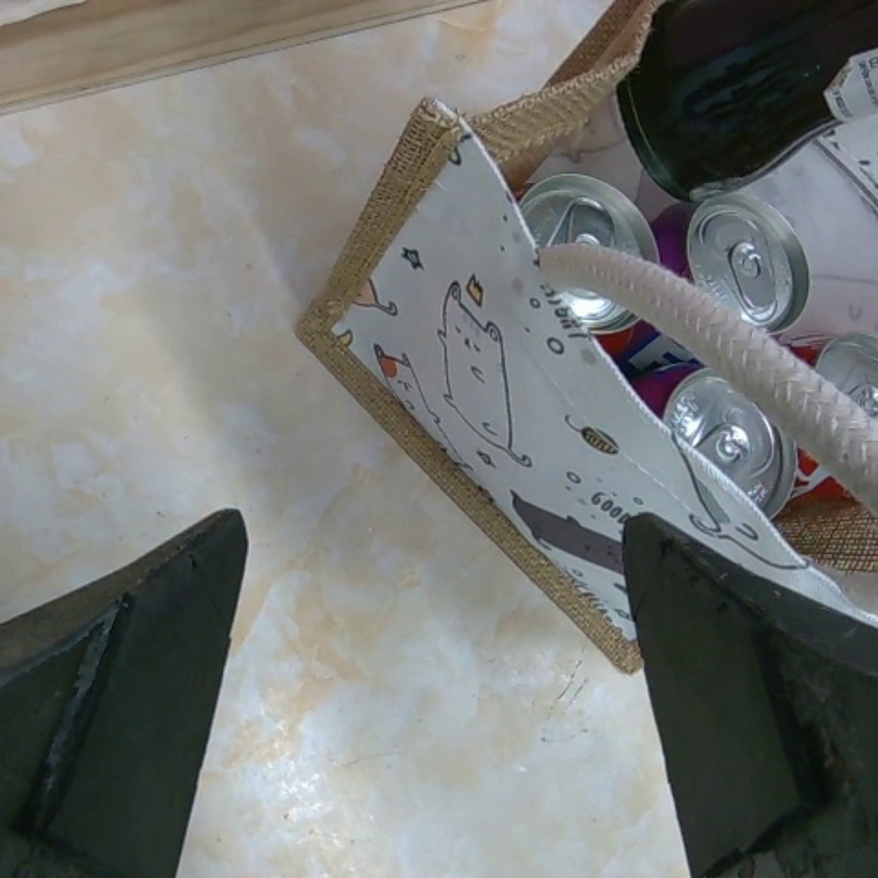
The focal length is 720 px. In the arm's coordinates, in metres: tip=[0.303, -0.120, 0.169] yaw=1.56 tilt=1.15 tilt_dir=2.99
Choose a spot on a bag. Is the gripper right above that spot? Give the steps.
Bag: at (553, 498)
Going straight down, the gripper lands at: (327, 578)
Offset right in the image ≈ 0.067 m
Offset up in the image ≈ 0.024 m
Image right, in the arm's axes = (cos(yaw), sin(yaw)) = (cos(1.56), sin(1.56)) = (0.011, 1.000)
Image up, in the arm's axes = (-sin(yaw), cos(yaw)) = (-1.000, 0.011)
Move = offset right × image right + offset up × image up = 0.067 × (0.011, 1.000) + 0.024 × (-1.000, 0.011) = (-0.023, 0.067) m
New position = tip + move = (0.303, -0.120) + (-0.023, 0.067) = (0.280, -0.053) m
Length of the move = √((-0.023)² + 0.067²) = 0.071 m
Lined up (within 0.02 m)? 0.071 ≥ 0.02, so no
